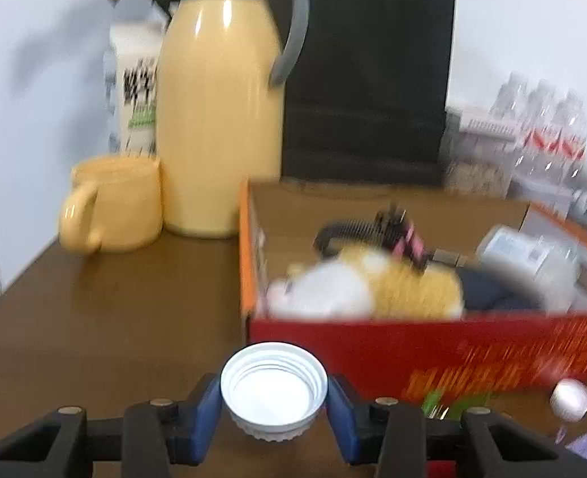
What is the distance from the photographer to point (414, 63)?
512 mm

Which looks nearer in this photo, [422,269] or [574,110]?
[422,269]

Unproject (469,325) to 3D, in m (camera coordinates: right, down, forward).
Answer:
(0.092, 0.043, 0.203)

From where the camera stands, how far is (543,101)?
61.4cm

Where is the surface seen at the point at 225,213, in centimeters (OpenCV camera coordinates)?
(-7.0, -2.6, 43.4)

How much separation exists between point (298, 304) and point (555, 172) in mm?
612

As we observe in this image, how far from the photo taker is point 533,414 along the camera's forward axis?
0.226 m

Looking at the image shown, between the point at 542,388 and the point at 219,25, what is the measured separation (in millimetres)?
412

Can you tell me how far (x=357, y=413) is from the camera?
0.105 metres

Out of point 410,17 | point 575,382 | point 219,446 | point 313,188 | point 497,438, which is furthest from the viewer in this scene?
point 410,17

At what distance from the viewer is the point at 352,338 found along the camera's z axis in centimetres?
19.8

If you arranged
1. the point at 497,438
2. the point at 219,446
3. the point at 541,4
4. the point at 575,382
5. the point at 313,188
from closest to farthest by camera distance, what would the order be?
the point at 497,438 → the point at 219,446 → the point at 575,382 → the point at 313,188 → the point at 541,4

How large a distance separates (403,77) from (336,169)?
157mm

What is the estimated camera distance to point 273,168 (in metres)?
0.453

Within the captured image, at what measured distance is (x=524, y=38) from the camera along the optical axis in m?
0.592

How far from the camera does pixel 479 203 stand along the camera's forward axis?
430 millimetres

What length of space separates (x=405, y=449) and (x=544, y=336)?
190 millimetres

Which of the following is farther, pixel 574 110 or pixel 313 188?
pixel 574 110

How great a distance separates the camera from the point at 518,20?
58.0 cm

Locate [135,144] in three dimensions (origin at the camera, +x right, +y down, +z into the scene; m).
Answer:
(-0.192, -0.119, 0.485)

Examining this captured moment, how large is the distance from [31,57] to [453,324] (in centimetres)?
75.7

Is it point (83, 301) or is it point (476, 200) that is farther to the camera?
point (476, 200)

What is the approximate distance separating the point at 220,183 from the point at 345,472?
30.8cm
